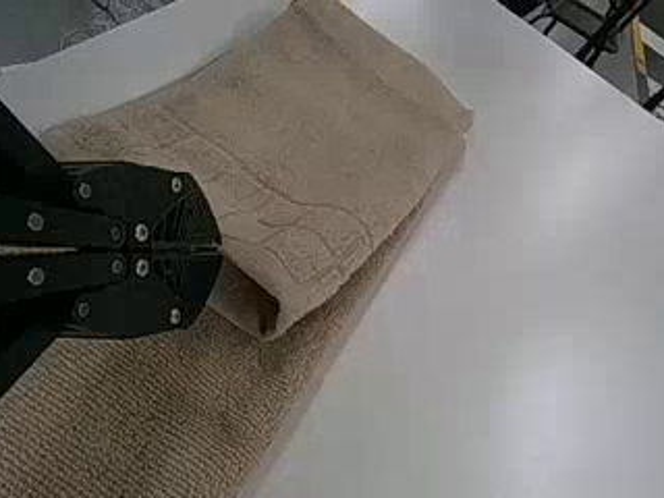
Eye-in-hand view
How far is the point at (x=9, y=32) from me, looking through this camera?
around 133.8 centimetres
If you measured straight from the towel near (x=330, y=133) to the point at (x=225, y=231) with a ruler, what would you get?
around 11.9 centimetres
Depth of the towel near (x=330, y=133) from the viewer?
around 30.5 centimetres
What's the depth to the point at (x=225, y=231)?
around 22.3 centimetres
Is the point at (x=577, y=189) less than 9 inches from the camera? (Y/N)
N
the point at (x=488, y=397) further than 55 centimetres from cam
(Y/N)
N
